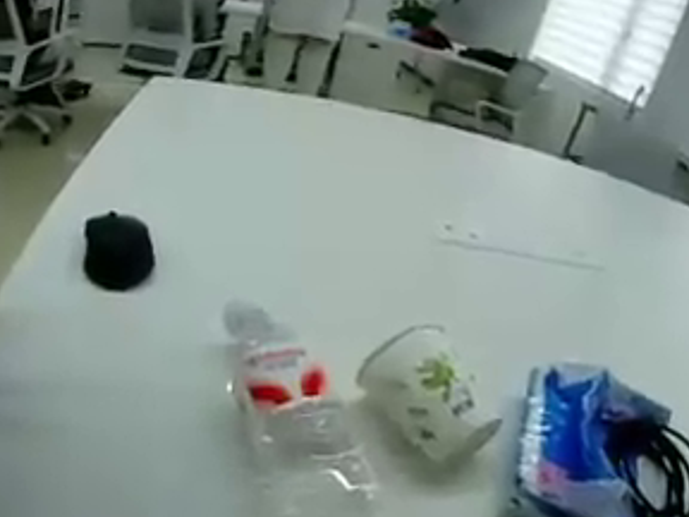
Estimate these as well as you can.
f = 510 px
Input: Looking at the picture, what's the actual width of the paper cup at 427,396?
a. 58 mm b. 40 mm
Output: a.
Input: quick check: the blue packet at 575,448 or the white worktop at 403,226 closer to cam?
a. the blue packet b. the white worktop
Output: a.
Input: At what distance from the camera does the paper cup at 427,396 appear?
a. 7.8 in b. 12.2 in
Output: b.
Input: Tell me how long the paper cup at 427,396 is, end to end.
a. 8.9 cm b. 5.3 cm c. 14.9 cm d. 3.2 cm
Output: a.
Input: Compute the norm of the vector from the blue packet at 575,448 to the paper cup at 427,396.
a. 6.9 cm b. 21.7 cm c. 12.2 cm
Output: c.
